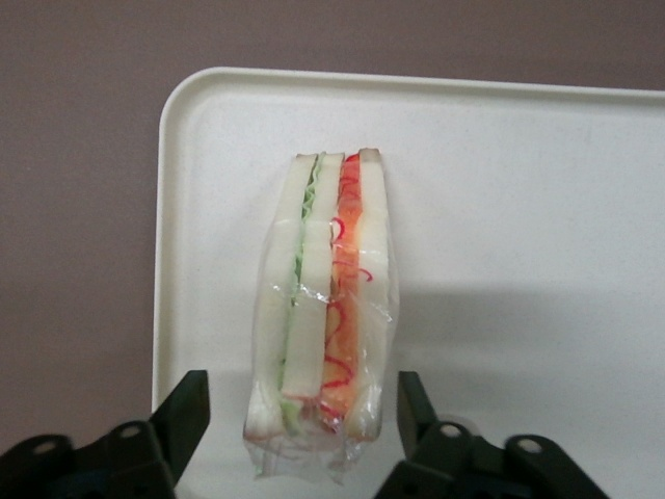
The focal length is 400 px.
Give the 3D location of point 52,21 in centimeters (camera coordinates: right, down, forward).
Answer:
(-15.9, -13.1, 22.6)

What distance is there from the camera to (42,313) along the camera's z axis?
23.7 cm

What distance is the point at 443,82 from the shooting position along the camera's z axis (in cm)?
21.2

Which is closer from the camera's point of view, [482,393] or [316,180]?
[316,180]

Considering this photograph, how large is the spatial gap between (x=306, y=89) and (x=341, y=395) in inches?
6.52

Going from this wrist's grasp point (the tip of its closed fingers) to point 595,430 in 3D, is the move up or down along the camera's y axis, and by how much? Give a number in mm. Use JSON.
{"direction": "down", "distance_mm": 50}

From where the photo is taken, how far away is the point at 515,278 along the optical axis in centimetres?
22.7

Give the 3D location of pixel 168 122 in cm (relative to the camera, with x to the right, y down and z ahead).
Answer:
(-9.0, -7.2, 21.7)

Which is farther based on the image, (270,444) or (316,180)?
(316,180)

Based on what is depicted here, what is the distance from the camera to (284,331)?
0.144m

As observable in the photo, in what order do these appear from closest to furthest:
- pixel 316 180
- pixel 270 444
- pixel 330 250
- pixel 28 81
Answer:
pixel 270 444, pixel 330 250, pixel 316 180, pixel 28 81

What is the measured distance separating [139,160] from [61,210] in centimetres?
5.5

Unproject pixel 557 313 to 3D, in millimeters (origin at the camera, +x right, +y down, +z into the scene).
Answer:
(127, 33, 228)

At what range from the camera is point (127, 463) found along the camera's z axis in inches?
3.79

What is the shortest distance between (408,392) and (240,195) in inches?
5.74

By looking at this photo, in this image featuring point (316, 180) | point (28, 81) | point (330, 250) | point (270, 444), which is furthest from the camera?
point (28, 81)

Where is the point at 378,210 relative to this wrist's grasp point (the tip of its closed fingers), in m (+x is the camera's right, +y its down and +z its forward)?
(0.032, -0.073, 0.020)

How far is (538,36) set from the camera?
21.9 centimetres

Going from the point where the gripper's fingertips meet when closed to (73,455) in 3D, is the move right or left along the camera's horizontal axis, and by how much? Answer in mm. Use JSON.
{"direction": "left", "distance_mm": 56}

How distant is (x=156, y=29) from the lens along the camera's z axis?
22.4cm

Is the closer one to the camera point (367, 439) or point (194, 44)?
point (367, 439)

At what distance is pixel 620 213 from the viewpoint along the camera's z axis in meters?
0.224

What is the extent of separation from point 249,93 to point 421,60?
0.096m

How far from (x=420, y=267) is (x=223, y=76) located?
15.0cm

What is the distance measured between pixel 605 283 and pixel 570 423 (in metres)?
0.084

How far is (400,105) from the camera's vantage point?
22.3 centimetres

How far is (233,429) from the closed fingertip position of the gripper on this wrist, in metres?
0.101
